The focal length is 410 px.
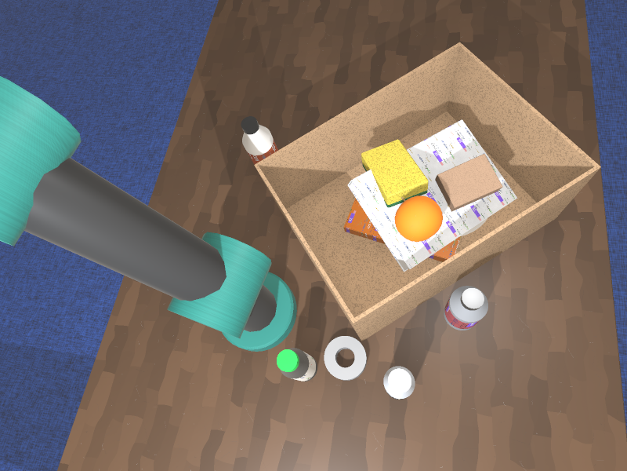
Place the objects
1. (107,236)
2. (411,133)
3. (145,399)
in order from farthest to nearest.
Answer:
1. (411,133)
2. (145,399)
3. (107,236)

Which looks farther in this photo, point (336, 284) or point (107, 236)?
point (336, 284)

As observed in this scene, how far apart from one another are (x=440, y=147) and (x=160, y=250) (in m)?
0.469

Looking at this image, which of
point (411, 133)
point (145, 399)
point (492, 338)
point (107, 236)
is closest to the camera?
point (107, 236)

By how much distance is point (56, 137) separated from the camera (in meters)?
0.352

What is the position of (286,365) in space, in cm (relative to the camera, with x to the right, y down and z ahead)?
(-3.8, 18.2, 56.7)

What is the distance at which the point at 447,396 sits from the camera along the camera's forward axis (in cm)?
63.3

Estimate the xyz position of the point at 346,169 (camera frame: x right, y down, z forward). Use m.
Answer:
(0.066, -0.130, 0.807)

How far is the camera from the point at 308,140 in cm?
66.8

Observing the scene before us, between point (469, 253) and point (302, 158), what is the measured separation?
31.6cm

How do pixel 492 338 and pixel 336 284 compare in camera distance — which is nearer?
pixel 492 338

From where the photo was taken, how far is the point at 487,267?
69.7 cm

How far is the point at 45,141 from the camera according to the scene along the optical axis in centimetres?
34.3

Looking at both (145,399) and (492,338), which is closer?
(492,338)

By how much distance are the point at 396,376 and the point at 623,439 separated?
34.9cm

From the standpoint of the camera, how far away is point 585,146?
0.748 metres

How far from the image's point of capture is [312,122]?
87.9 cm

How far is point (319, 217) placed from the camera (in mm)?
786

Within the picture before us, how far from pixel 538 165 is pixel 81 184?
2.138 feet

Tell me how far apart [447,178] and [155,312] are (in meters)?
0.580

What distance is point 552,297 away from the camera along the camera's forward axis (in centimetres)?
66.0

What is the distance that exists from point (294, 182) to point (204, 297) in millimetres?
310

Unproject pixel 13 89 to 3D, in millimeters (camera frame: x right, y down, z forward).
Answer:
(-239, -116, 323)
